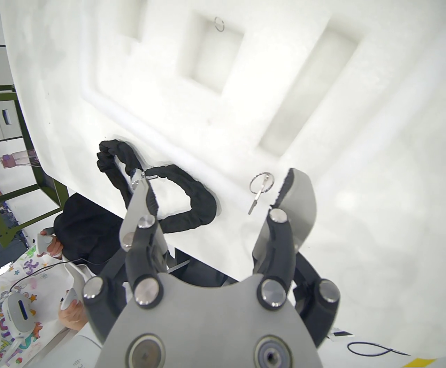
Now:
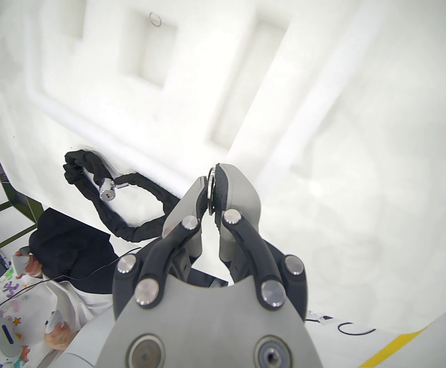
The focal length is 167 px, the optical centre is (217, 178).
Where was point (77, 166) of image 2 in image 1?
[110, 155]
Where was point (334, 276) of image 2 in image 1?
[364, 293]
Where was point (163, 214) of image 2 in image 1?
[189, 209]
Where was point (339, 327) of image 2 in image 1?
[349, 346]
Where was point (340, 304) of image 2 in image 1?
[365, 322]
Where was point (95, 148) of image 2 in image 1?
[129, 140]
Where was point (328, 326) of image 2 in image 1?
[337, 343]
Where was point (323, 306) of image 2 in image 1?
[346, 323]
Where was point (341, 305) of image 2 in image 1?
[366, 324]
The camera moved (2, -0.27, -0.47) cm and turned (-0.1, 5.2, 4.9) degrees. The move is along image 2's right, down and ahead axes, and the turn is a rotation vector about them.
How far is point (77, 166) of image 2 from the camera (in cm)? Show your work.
Match in image 1: (110, 155)
Lens distortion: small
Corrected for the turn = (110, 155) rotated by (0.1, -5.2, -4.9) degrees = (85, 164)
Parallax in x = 85 − 77 = 8 px, too small to triangulate
Estimated depth ≈ 26.7 cm
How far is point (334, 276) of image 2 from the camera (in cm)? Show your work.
Match in image 1: (364, 293)
Lens distortion: too large to triangulate
Estimated depth ≈ 20.1 cm
